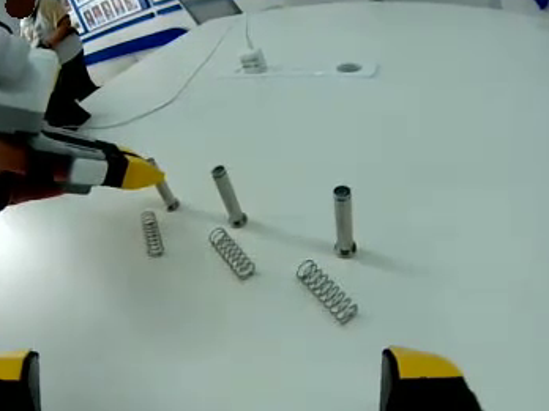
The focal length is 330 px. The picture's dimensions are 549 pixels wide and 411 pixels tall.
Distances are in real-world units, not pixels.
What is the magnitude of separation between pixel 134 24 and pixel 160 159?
300.6cm

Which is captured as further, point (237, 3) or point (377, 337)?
point (237, 3)

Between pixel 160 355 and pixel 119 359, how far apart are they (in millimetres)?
34

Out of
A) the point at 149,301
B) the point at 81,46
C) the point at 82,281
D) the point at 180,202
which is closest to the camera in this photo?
the point at 149,301

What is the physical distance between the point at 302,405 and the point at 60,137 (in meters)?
0.277

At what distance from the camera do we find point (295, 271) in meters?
0.237

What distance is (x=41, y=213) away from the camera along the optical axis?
0.375 metres

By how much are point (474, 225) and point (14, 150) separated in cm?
34.0

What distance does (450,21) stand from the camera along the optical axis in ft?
1.998

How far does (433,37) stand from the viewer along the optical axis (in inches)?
21.19

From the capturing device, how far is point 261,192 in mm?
308

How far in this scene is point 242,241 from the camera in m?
0.269

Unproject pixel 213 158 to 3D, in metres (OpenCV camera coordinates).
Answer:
(-0.069, -0.054, 0.371)

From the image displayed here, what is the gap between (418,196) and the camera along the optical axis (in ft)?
0.865

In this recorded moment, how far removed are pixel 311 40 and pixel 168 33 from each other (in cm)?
250.2

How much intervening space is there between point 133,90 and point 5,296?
544mm

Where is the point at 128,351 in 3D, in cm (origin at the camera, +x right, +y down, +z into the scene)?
(-10.1, 10.8, 20.6)

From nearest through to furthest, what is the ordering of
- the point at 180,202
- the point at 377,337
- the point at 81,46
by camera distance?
the point at 377,337 < the point at 180,202 < the point at 81,46

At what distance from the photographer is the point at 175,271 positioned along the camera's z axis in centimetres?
25.8

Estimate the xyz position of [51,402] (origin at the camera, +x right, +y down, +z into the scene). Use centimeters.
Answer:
(-15.9, 15.3, 17.5)

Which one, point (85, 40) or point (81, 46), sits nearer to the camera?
point (81, 46)

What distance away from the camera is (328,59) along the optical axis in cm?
53.2

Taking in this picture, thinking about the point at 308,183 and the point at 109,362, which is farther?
the point at 308,183
